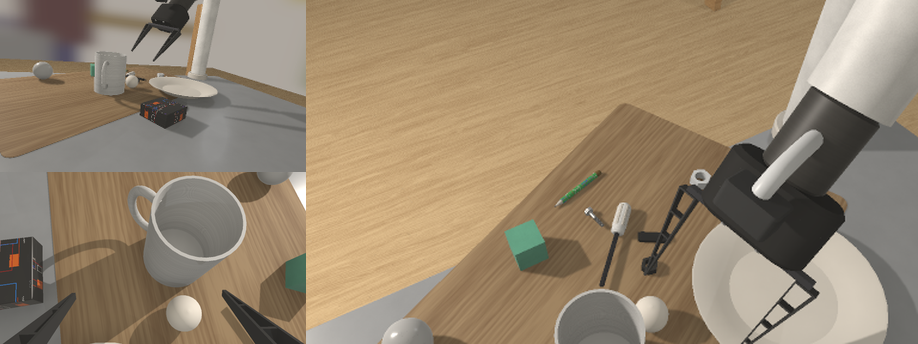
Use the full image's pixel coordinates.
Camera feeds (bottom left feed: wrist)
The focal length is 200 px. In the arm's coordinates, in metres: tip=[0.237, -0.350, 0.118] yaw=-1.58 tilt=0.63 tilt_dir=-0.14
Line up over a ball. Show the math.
Ball: at (183, 313)
Spot straight below the gripper: (141, 309)
Error right in the picture ~ 0.042 m
Error up in the picture ~ -0.009 m
Picture right, in the arm's axes = (cos(yaw), sin(yaw)) = (cos(-1.58), sin(-1.58)) = (-0.009, -1.000)
Picture up, in the arm's axes = (-sin(yaw), cos(yaw)) = (1.000, -0.009)
Move = error right * picture right + error up * picture up = 0.042 * (-0.009, -1.000) + (-0.009) * (1.000, -0.009) = (-0.009, -0.042) m
New position = tip + move = (0.237, -0.350) + (-0.009, -0.042) = (0.228, -0.392) m
Length of the move = sqrt((-0.009)**2 + (-0.042)**2) = 0.043 m
Already lined up (within 0.02 m)? 0.043 >= 0.02, so no
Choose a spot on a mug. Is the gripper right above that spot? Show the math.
Mug: at (188, 227)
Spot straight below the gripper: (141, 309)
Error right in the picture ~ 0.063 m
Error up in the picture ~ 0.105 m
Picture right, in the arm's axes = (cos(yaw), sin(yaw)) = (cos(-1.58), sin(-1.58)) = (-0.009, -1.000)
Picture up, in the arm's axes = (-sin(yaw), cos(yaw)) = (1.000, -0.009)
Move = error right * picture right + error up * picture up = 0.063 * (-0.009, -1.000) + 0.105 * (1.000, -0.009) = (0.104, -0.064) m
New position = tip + move = (0.237, -0.350) + (0.104, -0.064) = (0.341, -0.414) m
Length of the move = sqrt(0.104**2 + (-0.064)**2) = 0.122 m
Lined up (within 0.02 m)? 0.122 >= 0.02, so no
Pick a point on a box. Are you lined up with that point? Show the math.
Box: at (20, 272)
Spot straight below the gripper: (141, 309)
Error right in the picture ~ -0.130 m
Error up in the picture ~ 0.037 m
Picture right, in the arm's axes = (cos(yaw), sin(yaw)) = (cos(-1.58), sin(-1.58)) = (-0.009, -1.000)
Picture up, in the arm's axes = (-sin(yaw), cos(yaw)) = (1.000, -0.009)
Move = error right * picture right + error up * picture up = -0.130 * (-0.009, -1.000) + 0.037 * (1.000, -0.009) = (0.038, 0.130) m
New position = tip + move = (0.237, -0.350) + (0.038, 0.130) = (0.275, -0.220) m
Length of the move = sqrt(0.038**2 + 0.130**2) = 0.135 m
Lined up (within 0.02 m)? 0.135 >= 0.02, so no
